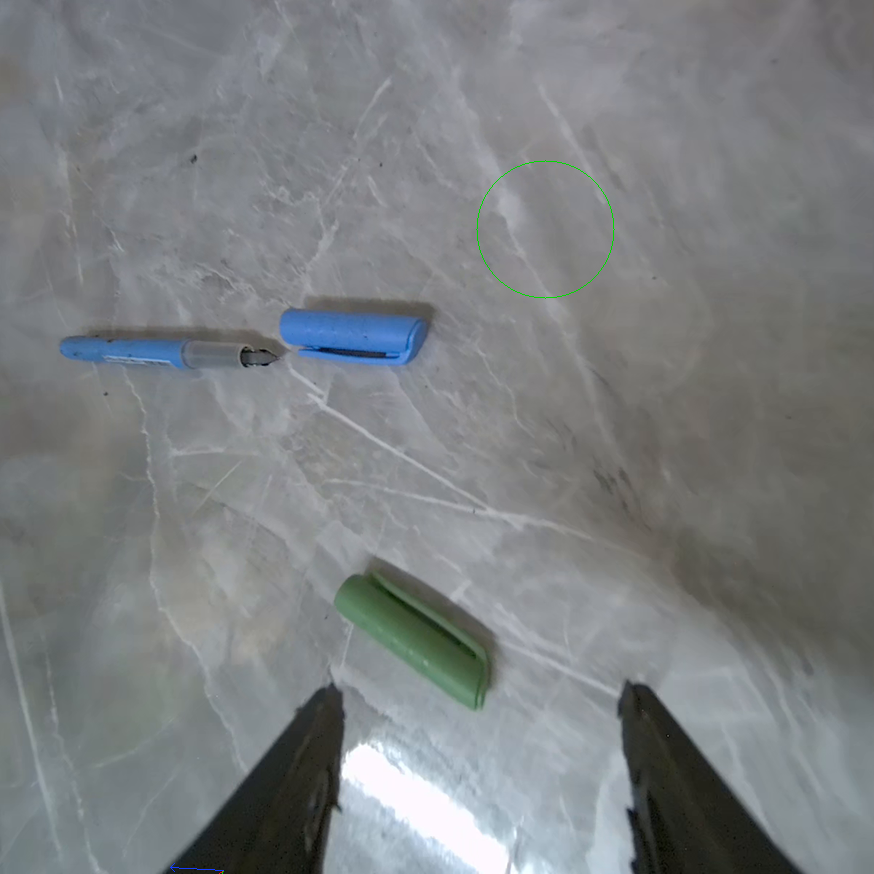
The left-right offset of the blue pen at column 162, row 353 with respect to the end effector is 13.3 cm to the left.
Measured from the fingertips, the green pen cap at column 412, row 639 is 6.8 cm away.
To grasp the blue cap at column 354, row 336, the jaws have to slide left.
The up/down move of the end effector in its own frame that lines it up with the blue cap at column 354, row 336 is 3.8 cm up.
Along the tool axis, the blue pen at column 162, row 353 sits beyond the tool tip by 13.7 cm.
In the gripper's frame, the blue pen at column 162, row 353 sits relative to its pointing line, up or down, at 2.4 cm up.
